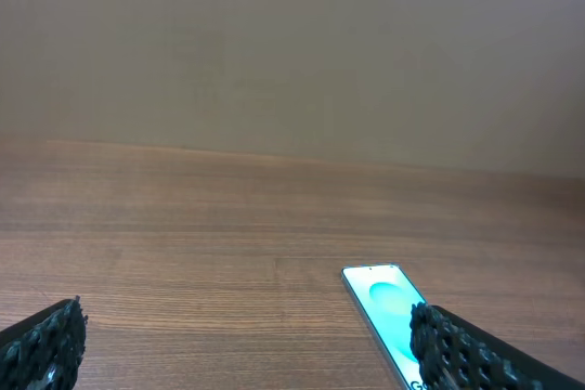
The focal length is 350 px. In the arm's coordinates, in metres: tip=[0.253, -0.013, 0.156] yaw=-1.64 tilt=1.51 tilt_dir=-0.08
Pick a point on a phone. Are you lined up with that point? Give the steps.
Phone: pixel (386, 294)
Going straight down, the gripper lands: below the image
Gap right in the image ≈ 0.149 m
Gap up in the image ≈ 0.187 m
Image right, in the arm's axes = (cos(yaw), sin(yaw)) = (cos(-1.64), sin(-1.64)) = (-0.069, -0.998)
Image up, in the arm's axes = (-sin(yaw), cos(yaw)) = (0.998, -0.069)
Move = gap right × image right + gap up × image up = 0.149 × (-0.069, -0.998) + 0.187 × (0.998, -0.069) = (0.176, -0.162) m
Goal = tip + move = (0.253, -0.013) + (0.176, -0.162) = (0.429, -0.175) m
Length of the move = √(0.176² + (-0.162)²) = 0.239 m
Lined up (within 0.02 m)? 0.239 ≥ 0.02, so no
